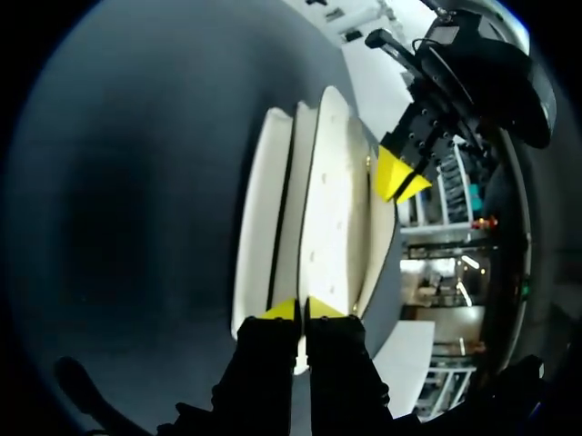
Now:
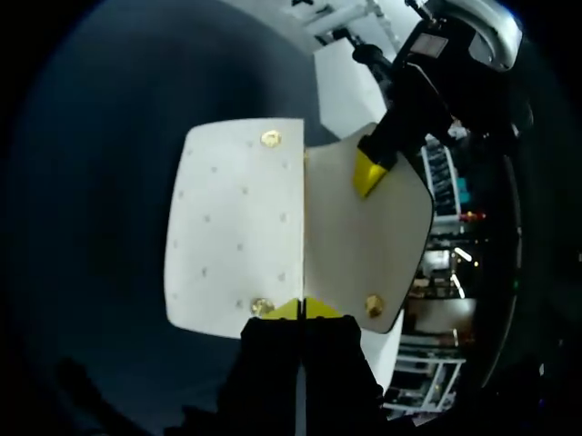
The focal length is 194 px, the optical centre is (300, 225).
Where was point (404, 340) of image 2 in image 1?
hidden
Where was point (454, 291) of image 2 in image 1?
[460, 299]
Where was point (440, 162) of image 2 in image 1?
[452, 168]
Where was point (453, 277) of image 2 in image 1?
[459, 285]
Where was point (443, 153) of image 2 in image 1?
[454, 159]
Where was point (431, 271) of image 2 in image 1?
[438, 279]
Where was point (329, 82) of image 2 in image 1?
[364, 75]
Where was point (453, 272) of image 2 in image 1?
[459, 279]
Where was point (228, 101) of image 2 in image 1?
[272, 68]
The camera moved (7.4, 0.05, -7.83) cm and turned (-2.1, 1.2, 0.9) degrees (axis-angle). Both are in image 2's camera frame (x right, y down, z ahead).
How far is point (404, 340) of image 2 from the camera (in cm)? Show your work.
Same point in image 1: hidden, so can't triangulate
Estimated depth ≈ 232.1 cm
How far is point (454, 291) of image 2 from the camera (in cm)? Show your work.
Same point in image 1: (460, 299)
Lens distortion: too large to triangulate
Estimated depth ≈ 269.1 cm
